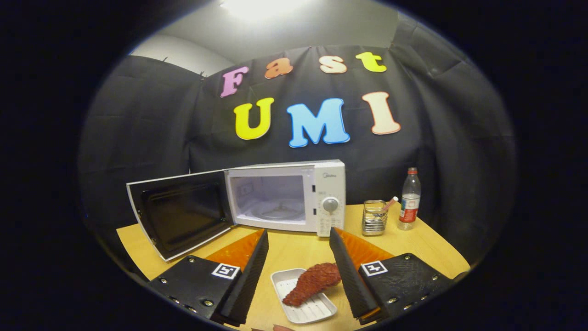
[request] Would you say the wooden table at column 298, row 250 or point column 368, row 135 is farther from the camera?
[reply] Point column 368, row 135.
[request] Of the two, point column 313, row 250 and point column 189, row 137, which one is farther back?
[reply] Point column 189, row 137.
[request] Which is nearer in depth, point column 356, row 214 or point column 412, row 227?
[reply] Point column 412, row 227.
[request] I want to know how far point column 342, row 212 is from the camera. Measure in cm. Roughly is fine.
[reply] Approximately 37 centimetres.
[request] Find the distance between point column 317, row 221 and the camera. Measure in cm. Roughly is fine.
[reply] Approximately 38 centimetres.
[request] Point column 412, row 227 is how far from the wooden table at column 298, row 250? Measure in cm. Roughly is fine.
[reply] Approximately 34 centimetres.
